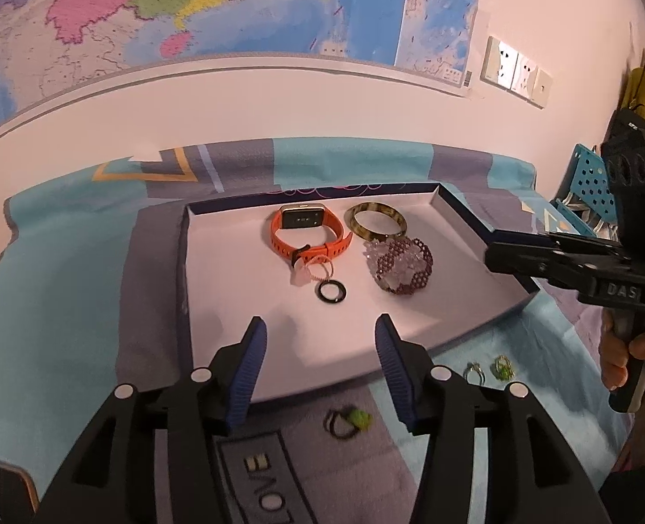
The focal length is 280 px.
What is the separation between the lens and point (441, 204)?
1.052ft

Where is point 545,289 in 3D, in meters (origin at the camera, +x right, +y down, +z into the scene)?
(0.269, 0.035, 0.249)

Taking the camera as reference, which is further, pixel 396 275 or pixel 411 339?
pixel 396 275

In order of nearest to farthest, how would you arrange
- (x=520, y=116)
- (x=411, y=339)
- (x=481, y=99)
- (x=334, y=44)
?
(x=411, y=339)
(x=334, y=44)
(x=481, y=99)
(x=520, y=116)

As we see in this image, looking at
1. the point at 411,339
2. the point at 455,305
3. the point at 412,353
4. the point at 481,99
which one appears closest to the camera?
the point at 412,353

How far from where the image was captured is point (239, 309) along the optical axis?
19.2 centimetres

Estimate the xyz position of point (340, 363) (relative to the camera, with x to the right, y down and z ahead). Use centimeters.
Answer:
(1.2, 6.8, 17.5)

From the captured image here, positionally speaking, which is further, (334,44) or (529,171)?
(529,171)

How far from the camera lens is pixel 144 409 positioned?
2.43 inches

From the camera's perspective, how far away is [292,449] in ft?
0.431

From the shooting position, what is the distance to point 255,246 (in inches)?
9.44

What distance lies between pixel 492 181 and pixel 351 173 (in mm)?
334

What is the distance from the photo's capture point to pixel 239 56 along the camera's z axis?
23.4cm

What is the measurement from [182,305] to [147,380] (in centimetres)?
5.9

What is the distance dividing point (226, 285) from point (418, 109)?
1.180 feet

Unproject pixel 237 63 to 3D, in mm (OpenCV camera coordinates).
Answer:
(-96, -224, 239)

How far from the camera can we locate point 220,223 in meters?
0.249

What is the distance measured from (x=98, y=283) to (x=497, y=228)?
1.533 feet

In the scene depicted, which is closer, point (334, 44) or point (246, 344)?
point (246, 344)

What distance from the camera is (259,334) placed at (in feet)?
0.351

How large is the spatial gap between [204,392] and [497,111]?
0.579 metres

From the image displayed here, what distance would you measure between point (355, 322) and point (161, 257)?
17.6 cm

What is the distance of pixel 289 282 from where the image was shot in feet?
0.708
